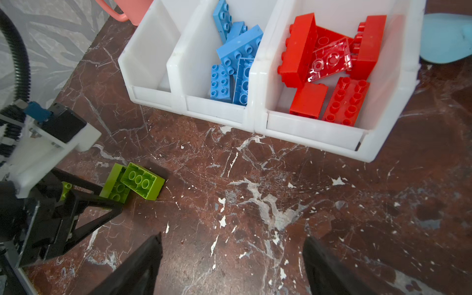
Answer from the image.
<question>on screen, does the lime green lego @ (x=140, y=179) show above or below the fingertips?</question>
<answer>above</answer>
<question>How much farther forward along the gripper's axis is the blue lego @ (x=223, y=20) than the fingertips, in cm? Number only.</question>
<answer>24.7</answer>
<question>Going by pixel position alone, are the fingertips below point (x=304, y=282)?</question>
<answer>no</answer>
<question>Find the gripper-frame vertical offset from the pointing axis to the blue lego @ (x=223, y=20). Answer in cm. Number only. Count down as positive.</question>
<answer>-13.7</answer>
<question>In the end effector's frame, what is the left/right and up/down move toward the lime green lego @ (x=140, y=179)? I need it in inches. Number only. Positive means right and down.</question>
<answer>-5.2, 2.5</answer>
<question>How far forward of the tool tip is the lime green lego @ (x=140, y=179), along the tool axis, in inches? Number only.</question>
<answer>5.7</answer>
